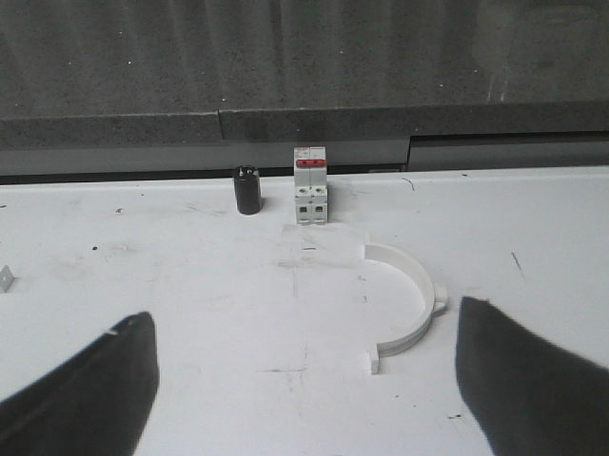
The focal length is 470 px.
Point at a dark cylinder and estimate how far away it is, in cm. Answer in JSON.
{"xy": [245, 178], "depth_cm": 51.2}
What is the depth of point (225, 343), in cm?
41.2
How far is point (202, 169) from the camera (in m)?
0.602
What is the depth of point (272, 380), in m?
0.384
